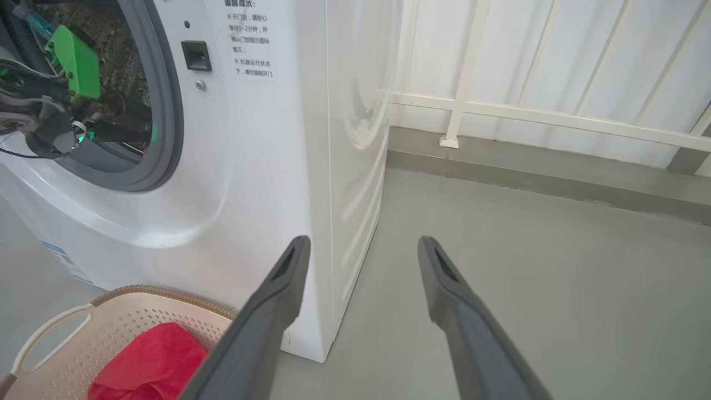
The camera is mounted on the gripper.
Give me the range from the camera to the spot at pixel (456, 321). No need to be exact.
Roughly 68 millimetres from the viewpoint.
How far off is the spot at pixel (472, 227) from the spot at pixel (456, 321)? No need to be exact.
I'd say 754 millimetres.
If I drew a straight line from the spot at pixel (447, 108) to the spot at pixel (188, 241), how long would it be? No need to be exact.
Looks like 860 millimetres.
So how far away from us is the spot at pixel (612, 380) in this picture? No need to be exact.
434 millimetres or so.
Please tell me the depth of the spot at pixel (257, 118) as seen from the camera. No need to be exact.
Looks like 203 millimetres.
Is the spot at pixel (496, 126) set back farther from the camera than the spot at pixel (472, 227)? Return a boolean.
True
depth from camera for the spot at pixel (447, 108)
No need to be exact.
About 914 millimetres.
